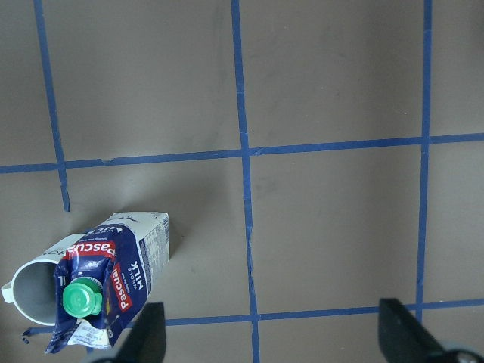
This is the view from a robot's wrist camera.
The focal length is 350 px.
The fingertips would come level with the green cap @ [81, 295] after a forward move of 5.0 in.
The lateral offset of the green cap @ [81, 295] from the gripper fingertips is 5.8 in left.
The approach-axis offset between the TCP and the cup @ [31, 290] is 9.8 in.
The left-right offset of the cup @ [31, 290] with respect to the end effector is 10.5 in left.
